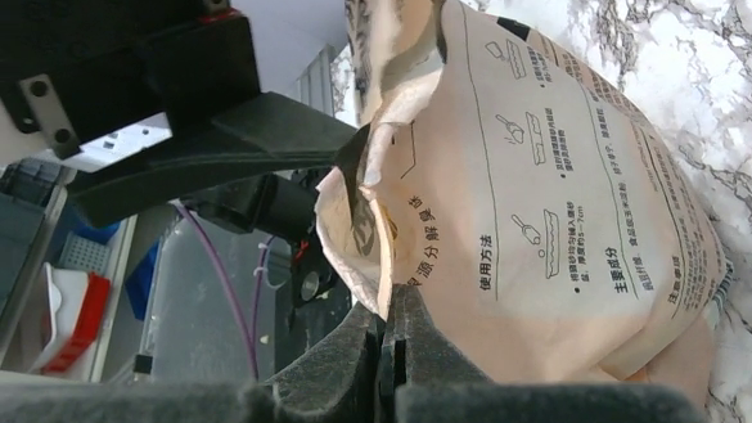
Is the bag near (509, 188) at a distance of less than 13 cm from the tips of the gripper fingers?
Yes.
